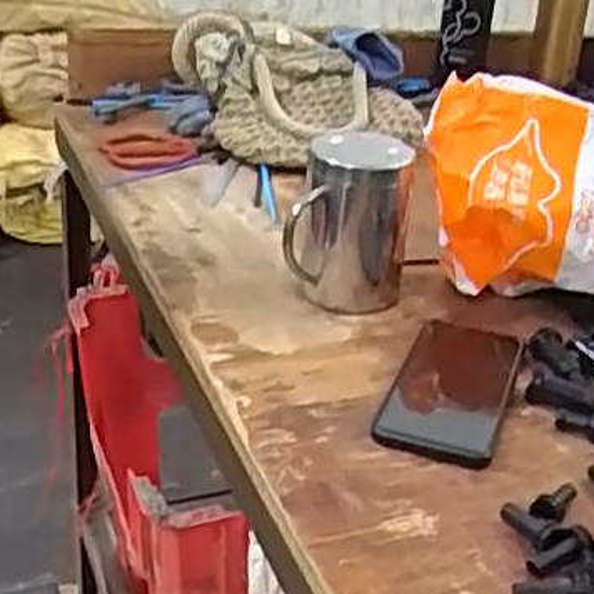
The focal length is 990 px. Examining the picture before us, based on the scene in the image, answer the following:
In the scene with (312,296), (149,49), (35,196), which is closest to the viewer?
(312,296)

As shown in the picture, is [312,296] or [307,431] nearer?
[307,431]

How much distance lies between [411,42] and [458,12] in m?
0.068

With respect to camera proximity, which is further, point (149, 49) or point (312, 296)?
point (149, 49)

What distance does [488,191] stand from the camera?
27.92 inches

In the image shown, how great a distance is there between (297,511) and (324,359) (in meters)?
0.162

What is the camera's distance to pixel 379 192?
2.374 ft

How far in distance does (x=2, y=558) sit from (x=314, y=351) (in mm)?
980

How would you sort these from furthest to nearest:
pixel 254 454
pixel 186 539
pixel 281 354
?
pixel 186 539
pixel 281 354
pixel 254 454

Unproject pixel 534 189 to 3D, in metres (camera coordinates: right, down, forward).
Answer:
(0.171, -0.077, 0.712)

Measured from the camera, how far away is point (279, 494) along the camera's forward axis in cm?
55.2

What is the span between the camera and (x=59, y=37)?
2.202 m

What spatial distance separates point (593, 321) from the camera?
73.6 cm

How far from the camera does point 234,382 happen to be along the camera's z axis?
645mm

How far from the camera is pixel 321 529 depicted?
0.531 meters

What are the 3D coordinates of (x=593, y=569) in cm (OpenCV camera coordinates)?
(14.7, 13.6, 49.1)

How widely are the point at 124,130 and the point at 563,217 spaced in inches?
21.25

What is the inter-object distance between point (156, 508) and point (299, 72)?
0.485 meters

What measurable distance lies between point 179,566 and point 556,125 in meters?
0.534

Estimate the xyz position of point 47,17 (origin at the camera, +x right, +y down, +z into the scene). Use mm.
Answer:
(-540, -605, 2167)

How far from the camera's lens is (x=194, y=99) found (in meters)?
1.100

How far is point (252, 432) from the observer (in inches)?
23.49

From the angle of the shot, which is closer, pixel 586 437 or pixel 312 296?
pixel 586 437
